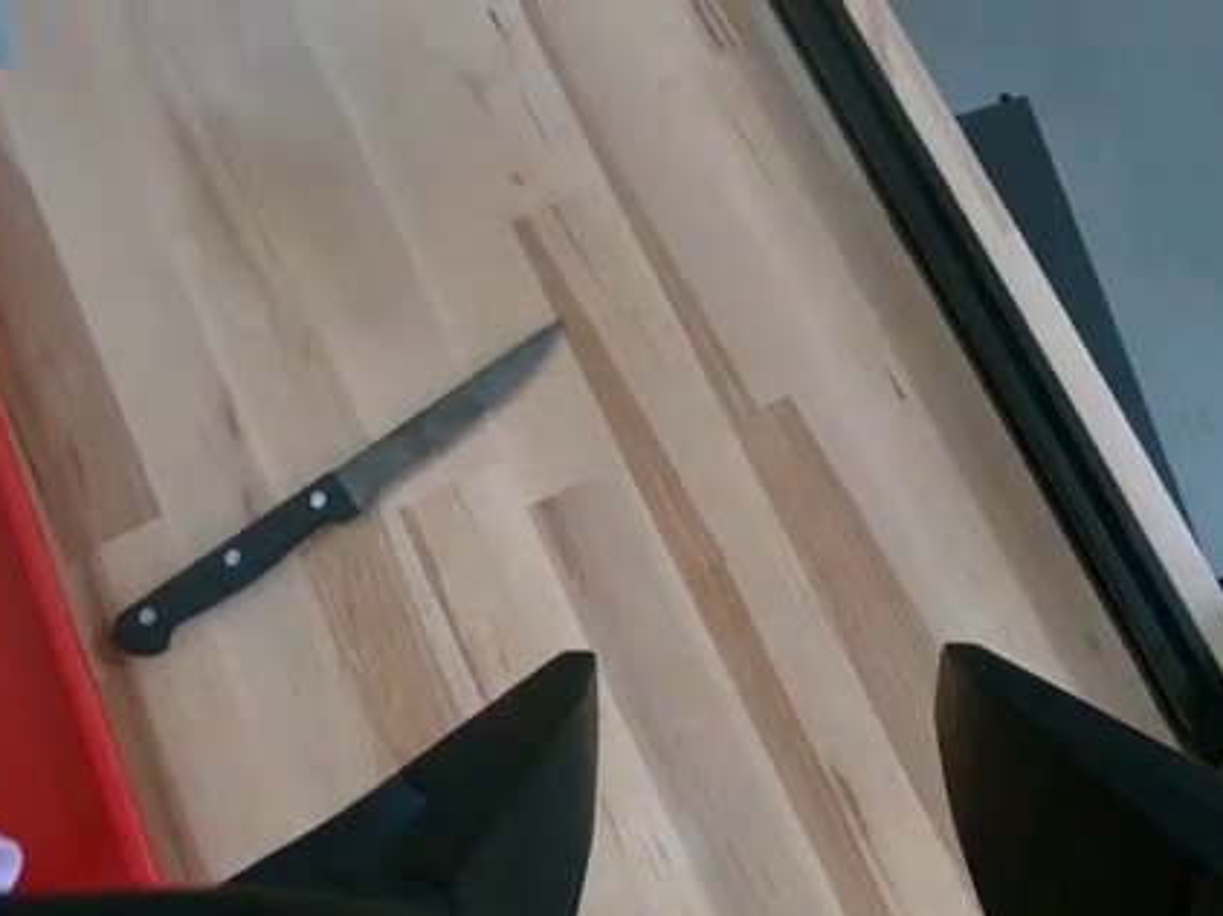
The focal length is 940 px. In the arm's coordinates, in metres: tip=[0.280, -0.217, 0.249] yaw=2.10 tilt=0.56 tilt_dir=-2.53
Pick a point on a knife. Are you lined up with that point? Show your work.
Knife: at (331, 502)
Where the gripper would land: (736, 704)
Gap right in the image: about -0.157 m
Gap up in the image: about 0.077 m
Image right, in the arm's axes = (cos(yaw), sin(yaw)) = (cos(2.10), sin(2.10)) = (-0.505, 0.863)
Image up, in the arm's axes = (-sin(yaw), cos(yaw)) = (-0.863, -0.505)
Move = gap right * image right + gap up * image up = -0.157 * (-0.505, 0.863) + 0.077 * (-0.863, -0.505) = (0.013, -0.174) m
New position = tip + move = (0.280, -0.217) + (0.013, -0.174) = (0.293, -0.391) m
Distance to move = sqrt(0.013^2 + (-0.174)^2) = 0.174 m
Lined up (within 0.02 m)? 0.174 >= 0.02, so no
